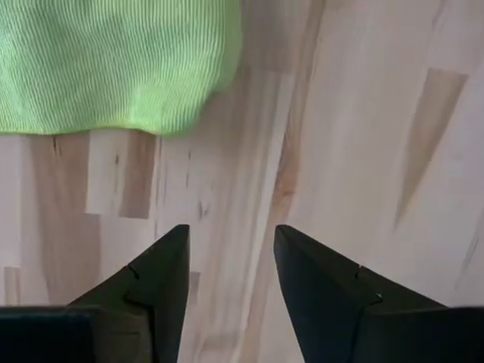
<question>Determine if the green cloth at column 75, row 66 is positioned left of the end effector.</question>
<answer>yes</answer>
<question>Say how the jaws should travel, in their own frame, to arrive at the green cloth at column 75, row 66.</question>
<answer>left 94 mm / up 56 mm / forward 121 mm</answer>
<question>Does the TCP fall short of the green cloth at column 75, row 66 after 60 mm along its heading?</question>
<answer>yes</answer>
